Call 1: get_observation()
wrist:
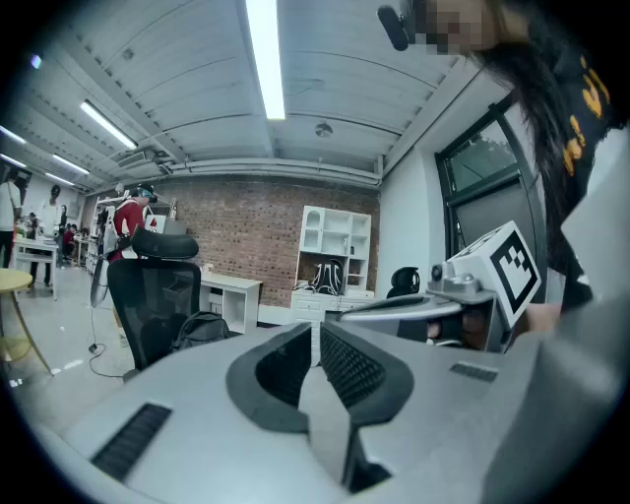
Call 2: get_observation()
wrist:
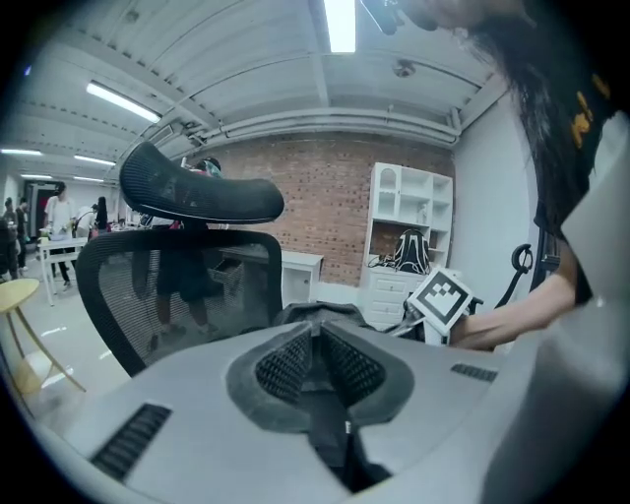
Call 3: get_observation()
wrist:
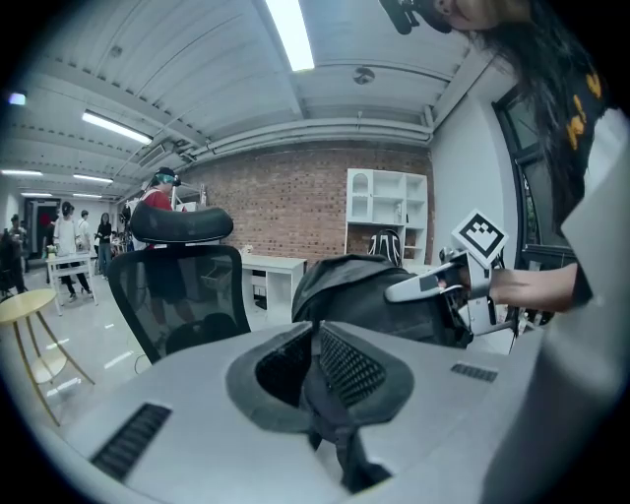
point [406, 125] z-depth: 1.32 m
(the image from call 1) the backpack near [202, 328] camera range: 0.60 m
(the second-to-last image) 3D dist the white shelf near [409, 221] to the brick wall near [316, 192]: 1.21 m
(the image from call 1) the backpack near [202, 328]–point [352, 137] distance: 2.53 m
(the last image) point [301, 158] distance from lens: 1.98 m
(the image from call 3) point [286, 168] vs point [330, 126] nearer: point [330, 126]
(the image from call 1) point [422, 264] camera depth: 1.32 m
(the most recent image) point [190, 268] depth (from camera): 0.46 m
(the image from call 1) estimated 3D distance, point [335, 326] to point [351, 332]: 0.01 m
